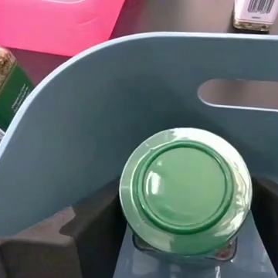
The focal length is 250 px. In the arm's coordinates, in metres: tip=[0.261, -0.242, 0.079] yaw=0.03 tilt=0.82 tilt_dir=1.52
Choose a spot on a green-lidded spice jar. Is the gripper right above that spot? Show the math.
Green-lidded spice jar: at (184, 189)
Spot straight below the gripper: (190, 185)
Gap right in the image ≈ -0.006 m
Gap up in the image ≈ -0.009 m
Image right, in the arm's axes = (cos(yaw), sin(yaw)) = (cos(0.03), sin(0.03)) = (1.000, 0.030)
Image up, in the arm's axes = (-sin(yaw), cos(yaw)) = (-0.030, 1.000)
Move = gap right × image right + gap up × image up = -0.006 × (1.000, 0.030) + (-0.009) × (-0.030, 1.000) = (-0.006, -0.009) m
Goal = tip + move = (0.261, -0.242) + (-0.006, -0.009) = (0.255, -0.251) m
Distance to move = √((-0.006)² + (-0.009)²) = 0.011 m
Lined up (within 0.02 m)? 0.011 < 0.02, so yes
